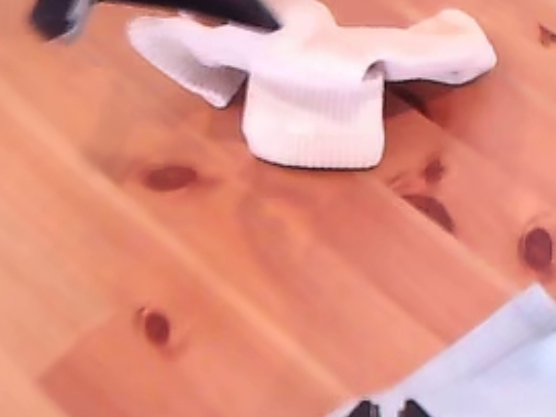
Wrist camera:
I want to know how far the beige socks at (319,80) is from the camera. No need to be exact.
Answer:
Around 45 cm.
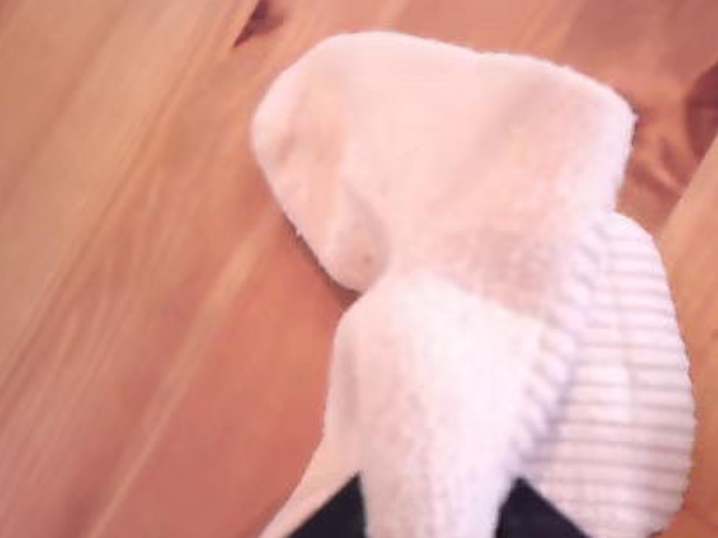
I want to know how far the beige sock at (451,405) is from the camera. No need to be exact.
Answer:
Around 10 cm.
